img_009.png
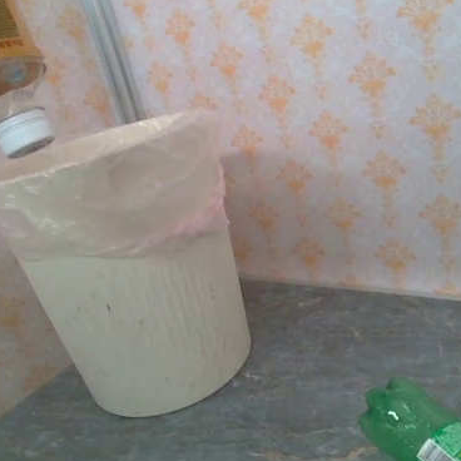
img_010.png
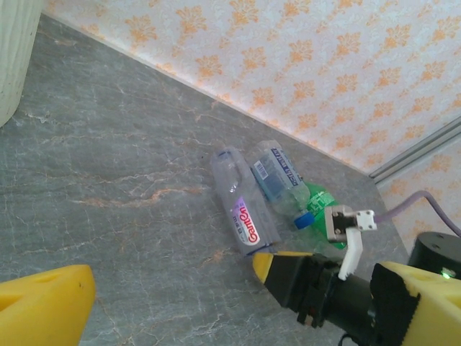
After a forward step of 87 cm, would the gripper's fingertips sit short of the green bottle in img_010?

no

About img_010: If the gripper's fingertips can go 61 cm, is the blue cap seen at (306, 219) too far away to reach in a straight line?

no

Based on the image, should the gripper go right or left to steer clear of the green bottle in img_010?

left

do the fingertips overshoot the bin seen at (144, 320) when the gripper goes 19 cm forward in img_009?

no

